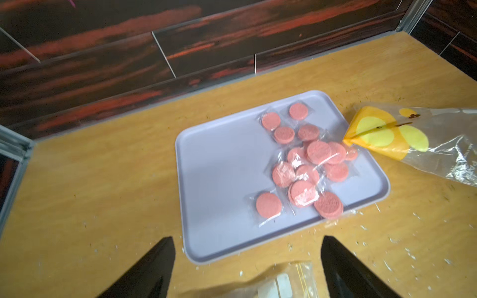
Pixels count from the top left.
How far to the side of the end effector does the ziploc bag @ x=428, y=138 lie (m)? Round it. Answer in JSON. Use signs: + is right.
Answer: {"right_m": 0.31}
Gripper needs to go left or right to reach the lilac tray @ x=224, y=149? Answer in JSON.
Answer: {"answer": "left"}
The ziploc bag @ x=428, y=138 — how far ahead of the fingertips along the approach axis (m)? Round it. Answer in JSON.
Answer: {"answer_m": 0.19}
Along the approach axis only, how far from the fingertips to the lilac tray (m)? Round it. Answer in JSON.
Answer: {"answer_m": 0.27}
